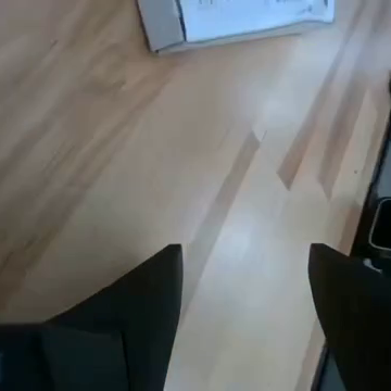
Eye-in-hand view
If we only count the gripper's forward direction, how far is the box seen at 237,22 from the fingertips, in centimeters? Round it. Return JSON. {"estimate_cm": 3}
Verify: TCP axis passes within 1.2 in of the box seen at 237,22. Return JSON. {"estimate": false}
